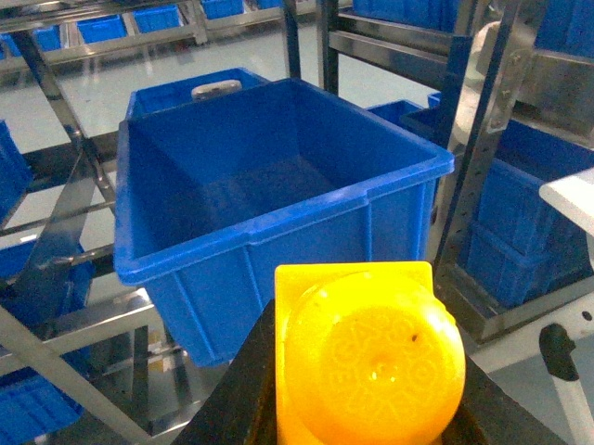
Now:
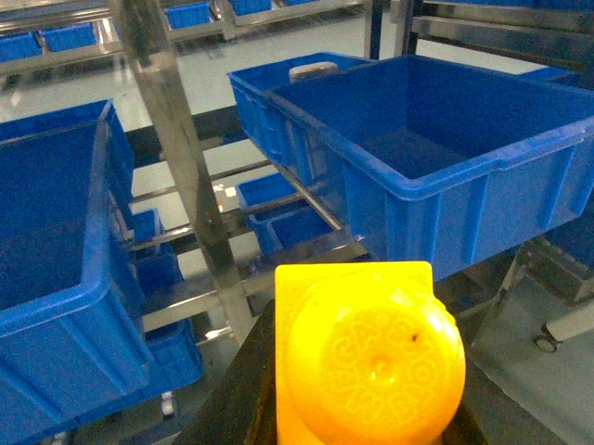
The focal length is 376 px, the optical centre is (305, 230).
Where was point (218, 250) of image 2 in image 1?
out of view
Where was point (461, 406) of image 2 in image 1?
on the gripper
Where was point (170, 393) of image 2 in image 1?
[44, 437]
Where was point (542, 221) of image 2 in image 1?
hidden
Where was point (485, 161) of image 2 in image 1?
[233, 235]
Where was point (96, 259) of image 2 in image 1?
out of view
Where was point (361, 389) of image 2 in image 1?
moved
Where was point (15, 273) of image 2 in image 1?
out of view
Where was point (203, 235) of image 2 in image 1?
out of view
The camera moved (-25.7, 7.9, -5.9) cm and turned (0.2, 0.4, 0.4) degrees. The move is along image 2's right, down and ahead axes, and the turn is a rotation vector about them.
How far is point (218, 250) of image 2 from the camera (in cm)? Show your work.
Match in image 1: out of view, so can't triangulate
Depth by eye: about 48.9 cm
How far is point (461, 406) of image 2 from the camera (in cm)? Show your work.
Match in image 1: it moves with the camera, so can't triangulate
Depth by eye: about 6.5 cm
